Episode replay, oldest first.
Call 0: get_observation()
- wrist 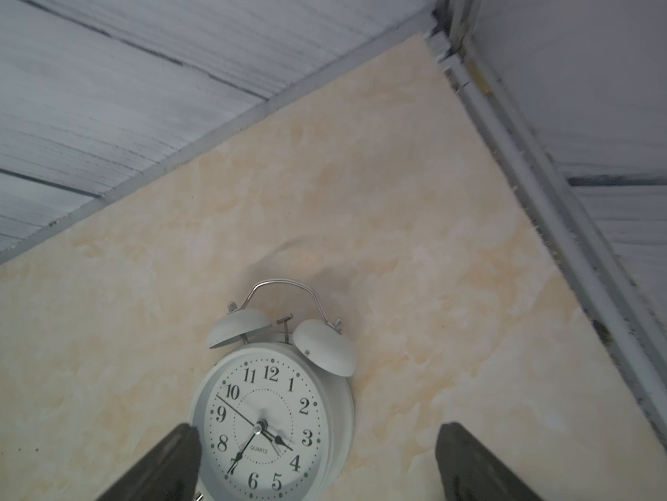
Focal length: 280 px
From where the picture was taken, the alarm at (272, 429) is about eighteen centimetres away.
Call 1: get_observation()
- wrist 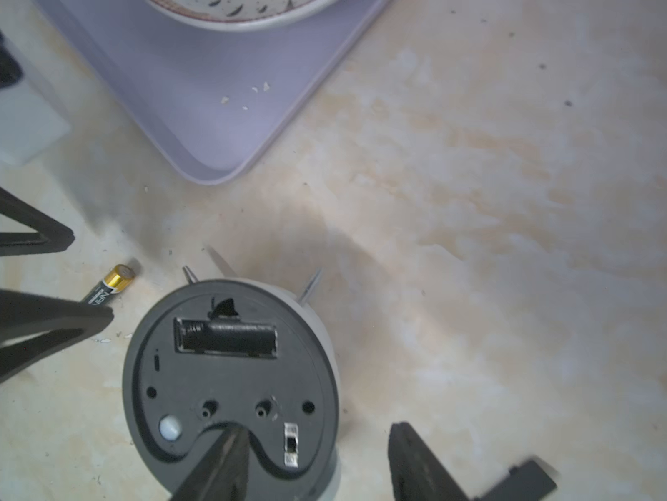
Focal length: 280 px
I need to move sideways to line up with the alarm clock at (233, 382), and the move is four centimetres to the left.
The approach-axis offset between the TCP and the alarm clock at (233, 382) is four centimetres.
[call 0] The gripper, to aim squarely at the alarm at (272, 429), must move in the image down.
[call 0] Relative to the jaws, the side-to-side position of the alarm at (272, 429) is three centimetres to the left.
